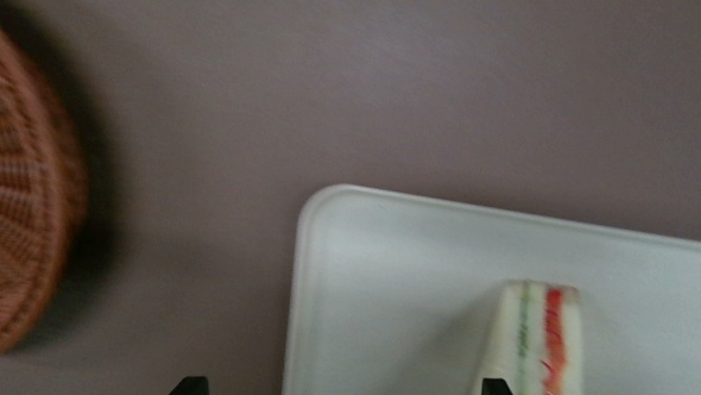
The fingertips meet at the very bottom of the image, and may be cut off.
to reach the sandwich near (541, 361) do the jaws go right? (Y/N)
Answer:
Y
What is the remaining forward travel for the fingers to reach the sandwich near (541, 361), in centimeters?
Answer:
approx. 11 cm
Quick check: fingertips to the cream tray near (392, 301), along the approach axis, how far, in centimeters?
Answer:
approx. 17 cm
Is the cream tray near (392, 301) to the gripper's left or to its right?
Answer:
right
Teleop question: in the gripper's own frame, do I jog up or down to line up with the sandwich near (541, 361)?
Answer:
down
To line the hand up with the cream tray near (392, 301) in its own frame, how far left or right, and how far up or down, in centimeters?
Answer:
right 2 cm, down 2 cm
